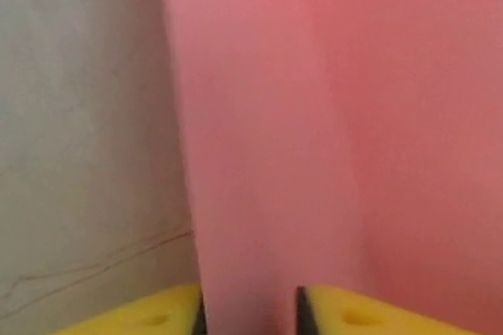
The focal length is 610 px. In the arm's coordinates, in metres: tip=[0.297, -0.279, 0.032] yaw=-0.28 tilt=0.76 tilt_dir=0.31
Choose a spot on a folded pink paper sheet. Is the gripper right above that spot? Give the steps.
Folded pink paper sheet: pixel (492, 55)
Going straight down, the gripper lands at: (252, 315)
Offset right in the image ≈ 0.041 m
Offset up in the image ≈ 0.040 m
Image right, in the arm's axes = (cos(yaw), sin(yaw)) = (cos(-0.28), sin(-0.28)) = (0.961, -0.276)
Image up, in the arm's axes = (-sin(yaw), cos(yaw)) = (0.276, 0.961)
Move = offset right · image right + offset up · image up = 0.041 · (0.961, -0.276) + 0.040 · (0.276, 0.961) = (0.050, 0.027) m
Goal = tip + move = (0.297, -0.279) + (0.050, 0.027) = (0.347, -0.252) m
Length of the move = √(0.050² + 0.027²) = 0.057 m
Lined up (within 0.02 m)? 0.057 ≥ 0.02, so no
